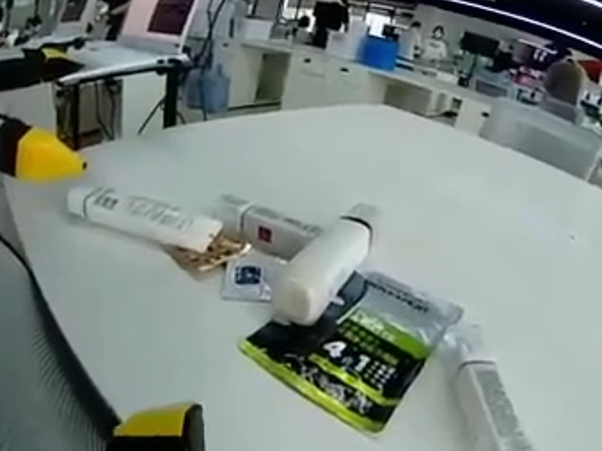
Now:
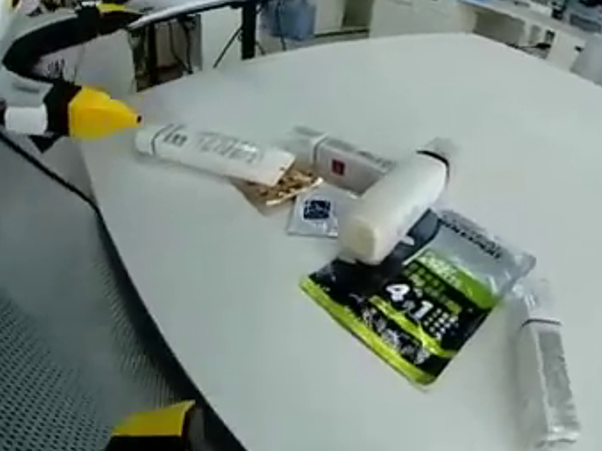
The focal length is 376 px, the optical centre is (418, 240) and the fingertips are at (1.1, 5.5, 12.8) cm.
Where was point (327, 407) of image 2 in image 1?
out of view
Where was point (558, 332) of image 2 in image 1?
[495, 370]
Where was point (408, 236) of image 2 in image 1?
[338, 297]
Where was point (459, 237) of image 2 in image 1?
[386, 295]
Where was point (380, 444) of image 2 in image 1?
out of view
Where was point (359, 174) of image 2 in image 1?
[286, 241]
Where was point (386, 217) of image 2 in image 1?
[318, 278]
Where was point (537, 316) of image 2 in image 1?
[473, 359]
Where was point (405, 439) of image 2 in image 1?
out of view
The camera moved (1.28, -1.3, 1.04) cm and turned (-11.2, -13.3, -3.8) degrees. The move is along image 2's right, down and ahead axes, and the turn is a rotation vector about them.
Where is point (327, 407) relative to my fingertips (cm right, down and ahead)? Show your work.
In image 1: out of view, so can't triangulate
Estimated depth ≈ 19.3 cm
Right of the camera ≈ -5.1 cm
Down from the camera ≈ 9.4 cm
From the fingertips = (right, down, depth) − fingertips = (-5.1, 9.4, 19.3) − (1.1, 5.5, 12.8) = (-6.2, 3.9, 6.5) cm
Between the fingers? no
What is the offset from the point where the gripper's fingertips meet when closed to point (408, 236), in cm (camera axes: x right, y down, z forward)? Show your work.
In image 1: (338, 297)
Lens distortion: too large to triangulate
Estimated depth ≈ 30.5 cm
Right of the camera = (x − centre x) × depth ÷ focal length = (408 − 418) × 30.5 ÷ 376 = -0.8 cm
Down from the camera = (y − centre y) × depth ÷ focal length = (236 − 240) × 30.5 ÷ 376 = -0.3 cm
From the fingertips = (right, down, depth) − fingertips = (-0.8, -0.3, 30.5) − (1.1, 5.5, 12.8) = (-1.9, -5.8, 17.7) cm
Between the fingers? no
